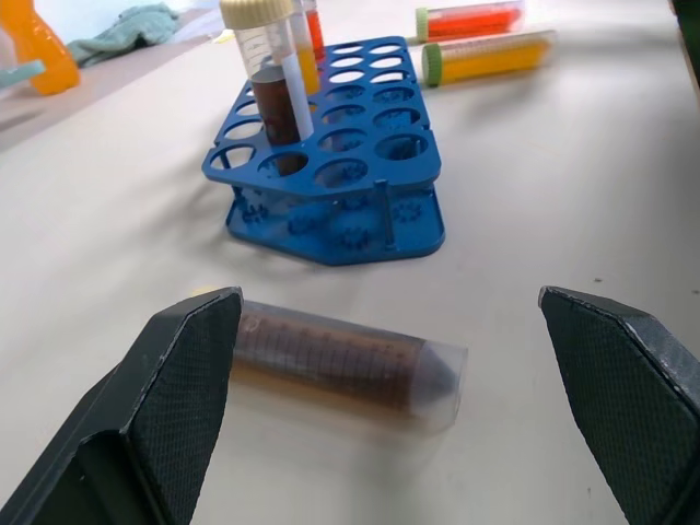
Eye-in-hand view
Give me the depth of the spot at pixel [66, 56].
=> About 22.9in.
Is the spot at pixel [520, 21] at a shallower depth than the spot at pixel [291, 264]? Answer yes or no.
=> No.
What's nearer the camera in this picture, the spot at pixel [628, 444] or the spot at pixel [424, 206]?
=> The spot at pixel [628, 444].
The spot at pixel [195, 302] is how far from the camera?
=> About 3.3in.
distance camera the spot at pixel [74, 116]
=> About 19.4in.
